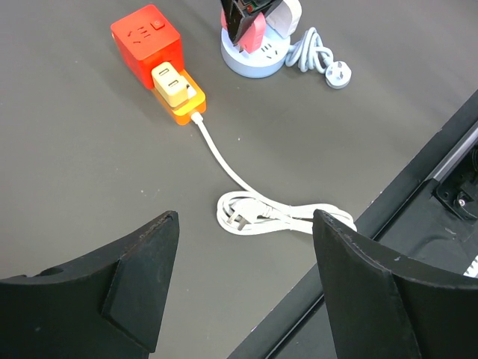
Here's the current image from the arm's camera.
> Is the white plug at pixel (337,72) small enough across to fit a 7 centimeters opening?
Yep
